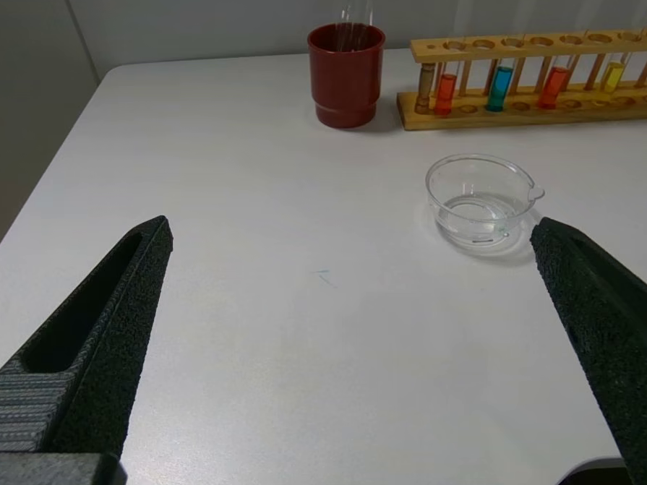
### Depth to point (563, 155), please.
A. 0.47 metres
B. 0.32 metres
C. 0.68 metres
A

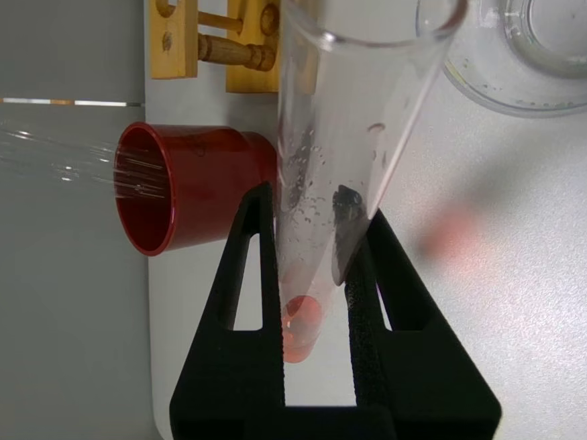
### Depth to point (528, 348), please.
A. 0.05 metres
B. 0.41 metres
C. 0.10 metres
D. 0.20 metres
D

